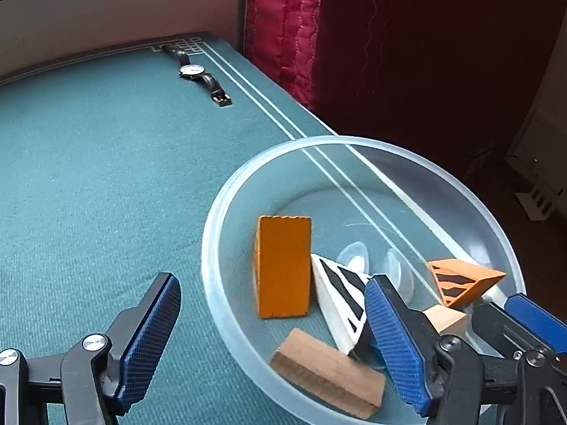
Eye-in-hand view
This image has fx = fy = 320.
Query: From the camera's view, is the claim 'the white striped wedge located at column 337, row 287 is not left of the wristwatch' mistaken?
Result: no
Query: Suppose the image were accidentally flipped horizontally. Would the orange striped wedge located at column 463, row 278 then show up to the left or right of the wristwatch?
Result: left
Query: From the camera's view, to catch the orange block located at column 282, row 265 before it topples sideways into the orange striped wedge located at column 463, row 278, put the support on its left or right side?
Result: right
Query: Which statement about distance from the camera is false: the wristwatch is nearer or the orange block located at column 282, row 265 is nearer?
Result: the wristwatch is nearer
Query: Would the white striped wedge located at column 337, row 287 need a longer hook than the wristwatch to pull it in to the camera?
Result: no
